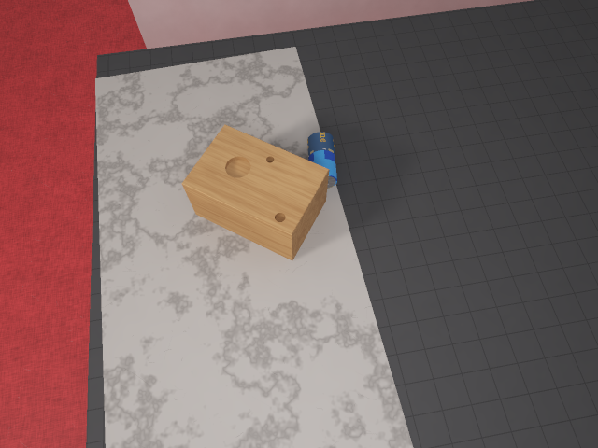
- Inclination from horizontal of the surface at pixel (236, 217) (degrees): 90
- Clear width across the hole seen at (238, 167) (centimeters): 2
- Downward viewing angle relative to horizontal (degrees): 64
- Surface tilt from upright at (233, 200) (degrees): 89
